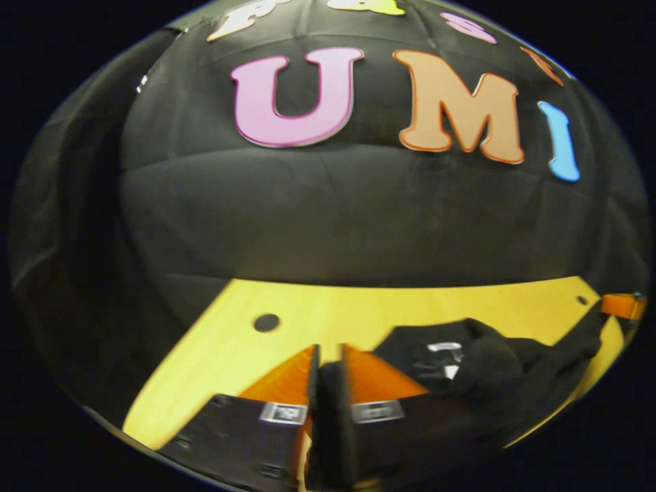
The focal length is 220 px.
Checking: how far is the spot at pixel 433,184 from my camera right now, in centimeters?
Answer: 36.6 cm
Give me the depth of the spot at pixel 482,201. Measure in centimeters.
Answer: 36.2 cm
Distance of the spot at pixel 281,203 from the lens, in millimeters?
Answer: 415 mm
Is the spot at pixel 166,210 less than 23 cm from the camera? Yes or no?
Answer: no
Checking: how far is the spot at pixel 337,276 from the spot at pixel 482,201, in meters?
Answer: 0.371 m
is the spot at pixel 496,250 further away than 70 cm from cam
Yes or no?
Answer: no
